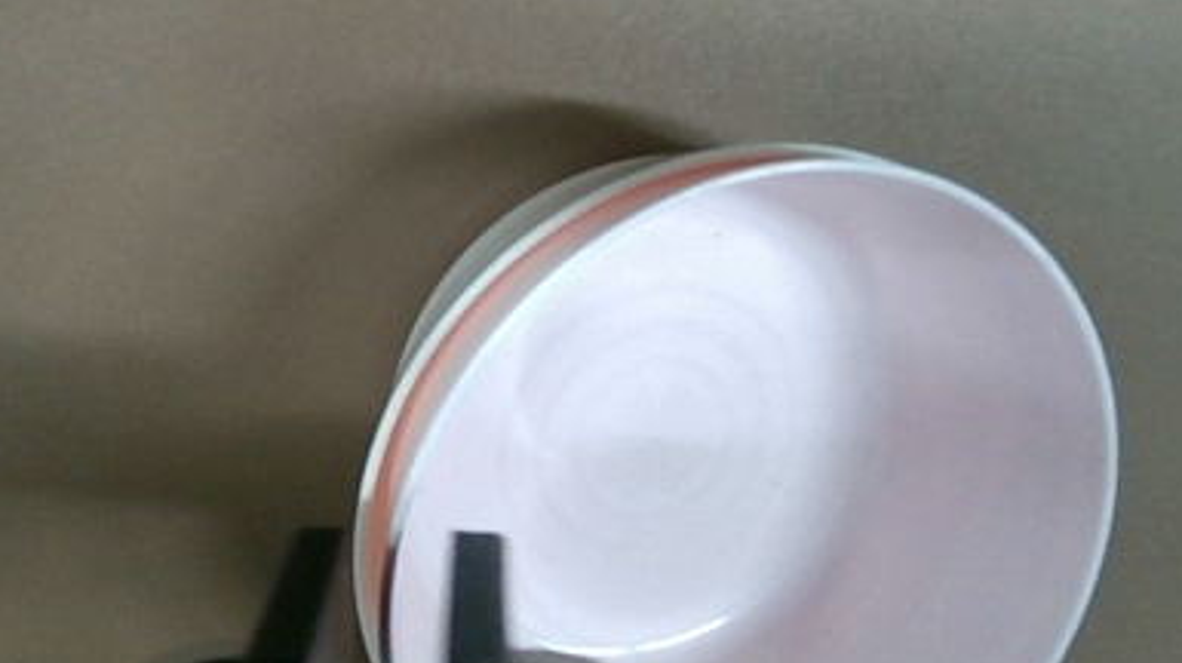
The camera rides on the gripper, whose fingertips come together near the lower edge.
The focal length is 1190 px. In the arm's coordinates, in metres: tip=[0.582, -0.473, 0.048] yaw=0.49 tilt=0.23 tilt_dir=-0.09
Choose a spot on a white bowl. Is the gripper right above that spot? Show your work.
White bowl: at (765, 403)
Spot straight below the gripper: (398, 650)
Offset right in the image: about 0.065 m
Offset up in the image: about 0.021 m
Image right, in the arm's axes = (cos(yaw), sin(yaw)) = (cos(0.49), sin(0.49)) = (0.882, 0.471)
Image up, in the arm's axes = (-sin(yaw), cos(yaw)) = (-0.471, 0.882)
Move = offset right * image right + offset up * image up = 0.065 * (0.882, 0.471) + 0.021 * (-0.471, 0.882) = (0.047, 0.049) m
Goal = tip + move = (0.582, -0.473) + (0.047, 0.049) = (0.629, -0.424) m
Length of the move = sqrt(0.047^2 + 0.049^2) = 0.068 m
Lined up (within 0.02 m)? 0.068 >= 0.02, so no
